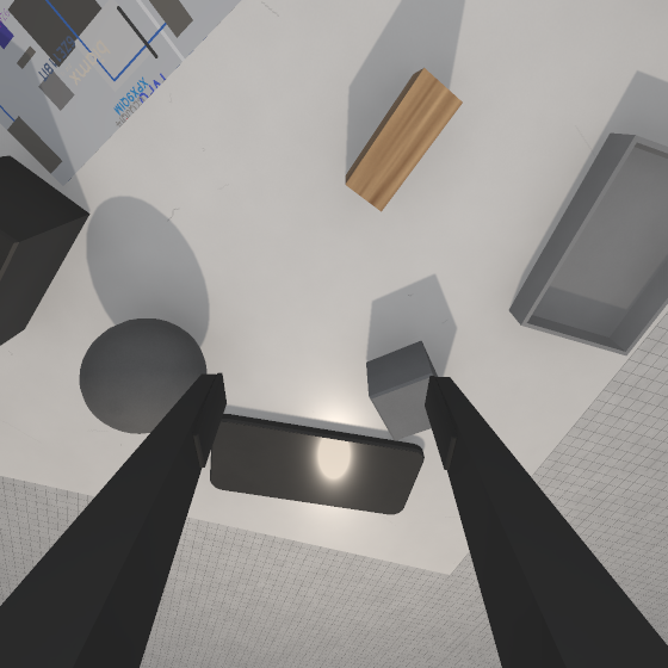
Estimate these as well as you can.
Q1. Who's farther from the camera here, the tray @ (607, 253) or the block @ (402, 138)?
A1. Probably the tray.

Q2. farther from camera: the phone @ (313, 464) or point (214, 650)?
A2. My answer is point (214, 650).

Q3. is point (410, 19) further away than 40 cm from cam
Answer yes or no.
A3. No

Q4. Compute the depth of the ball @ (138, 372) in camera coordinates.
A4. It's roughly 20.0 cm from the lens.

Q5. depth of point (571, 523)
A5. Depth: 126.7 cm.

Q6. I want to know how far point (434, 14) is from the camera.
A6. It's 17.3 cm away.

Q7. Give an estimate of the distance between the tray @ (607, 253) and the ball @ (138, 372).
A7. Somewhere around 25.9 cm.

